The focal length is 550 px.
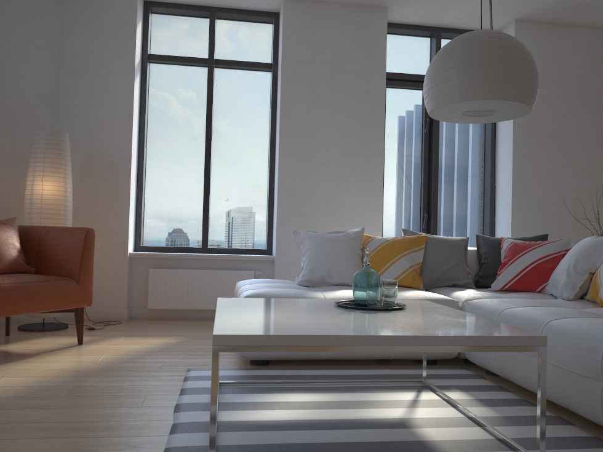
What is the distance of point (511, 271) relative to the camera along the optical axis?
379 cm

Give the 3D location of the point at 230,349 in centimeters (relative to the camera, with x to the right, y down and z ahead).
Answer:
(-21, 37, 165)

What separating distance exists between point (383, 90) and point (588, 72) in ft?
7.07

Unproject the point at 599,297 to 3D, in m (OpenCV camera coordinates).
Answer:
(1.61, 0.39, 2.94)

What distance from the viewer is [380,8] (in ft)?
17.0

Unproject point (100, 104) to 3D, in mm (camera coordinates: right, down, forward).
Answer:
(-1764, -1064, 4807)

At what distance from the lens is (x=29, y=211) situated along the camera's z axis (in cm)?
418

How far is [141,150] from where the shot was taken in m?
5.18

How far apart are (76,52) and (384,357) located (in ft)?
12.2

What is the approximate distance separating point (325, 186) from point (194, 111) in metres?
1.52

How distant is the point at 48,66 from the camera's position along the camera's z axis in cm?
470

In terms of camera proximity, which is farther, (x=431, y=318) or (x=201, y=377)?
(x=201, y=377)

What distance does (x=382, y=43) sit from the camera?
5183mm

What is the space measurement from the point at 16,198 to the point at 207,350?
2.20 meters

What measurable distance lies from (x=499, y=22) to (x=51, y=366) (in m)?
5.03

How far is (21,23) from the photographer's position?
4517 mm

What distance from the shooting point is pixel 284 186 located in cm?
502

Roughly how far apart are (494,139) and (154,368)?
10.7ft

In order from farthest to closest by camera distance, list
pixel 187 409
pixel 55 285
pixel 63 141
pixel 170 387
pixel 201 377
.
pixel 63 141 > pixel 55 285 > pixel 201 377 > pixel 170 387 > pixel 187 409

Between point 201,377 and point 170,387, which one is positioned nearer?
point 170,387

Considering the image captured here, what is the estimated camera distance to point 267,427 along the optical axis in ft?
6.90

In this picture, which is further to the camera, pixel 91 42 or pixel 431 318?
pixel 91 42

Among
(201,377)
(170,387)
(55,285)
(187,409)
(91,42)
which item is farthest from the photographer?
(91,42)
